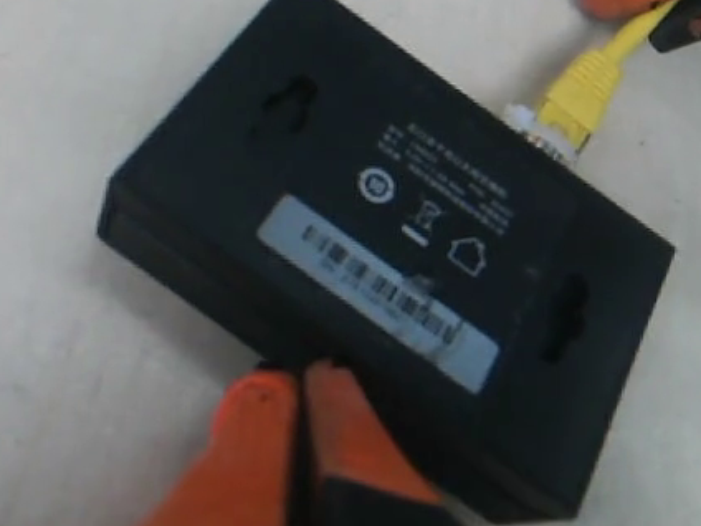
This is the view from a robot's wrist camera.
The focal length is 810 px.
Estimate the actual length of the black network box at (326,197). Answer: 7.9 cm.
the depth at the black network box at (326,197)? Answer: Around 12.1 cm.
